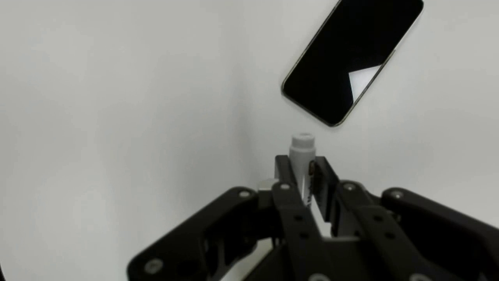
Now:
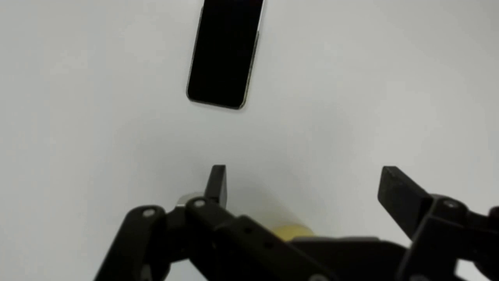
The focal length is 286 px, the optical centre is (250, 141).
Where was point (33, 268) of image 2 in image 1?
[55, 192]
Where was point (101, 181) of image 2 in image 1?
[155, 138]
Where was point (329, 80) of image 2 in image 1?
[451, 139]
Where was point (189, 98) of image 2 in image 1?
[282, 92]
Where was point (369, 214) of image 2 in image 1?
out of view
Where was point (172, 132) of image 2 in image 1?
[249, 120]
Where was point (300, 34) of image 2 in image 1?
[441, 75]
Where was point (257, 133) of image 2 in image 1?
[340, 161]
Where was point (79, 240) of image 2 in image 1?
[109, 186]
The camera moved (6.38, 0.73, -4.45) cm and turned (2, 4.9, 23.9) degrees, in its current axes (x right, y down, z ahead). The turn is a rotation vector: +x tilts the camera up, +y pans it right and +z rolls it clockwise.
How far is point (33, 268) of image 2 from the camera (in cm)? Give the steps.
In image 1: (55, 192)
Lens distortion: small
With the camera's turn undone = (55, 192) rotated by (-2, -4.9, -23.9) degrees = (58, 291)
Shift in x = 58 - 33 = 25 px
Pixels from centre = 58 - 250 = -192 px
Depth = (focal length · move right - pixels from centre · move ahead) / shift = (286 · 6.38 - (-192) · (-4.45)) / 25 = (1824.68 - 854.4) / 25 = 970.28 / 25 = 38.8 cm
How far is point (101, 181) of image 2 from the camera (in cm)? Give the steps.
In image 1: (155, 138)
Lens distortion: small
With the camera's turn undone = (155, 138) rotated by (-2, -4.9, -23.9) degrees = (137, 193)
Shift in x = 137 - 101 = 36 px
Pixels from centre = 137 - 250 = -113 px
Depth = (focal length · move right - pixels from centre · move ahead) / shift = (286 · 6.38 - (-113) · (-4.45)) / 36 = (1824.68 - 502.85) / 36 = 1321.83 / 36 = 36.7 cm
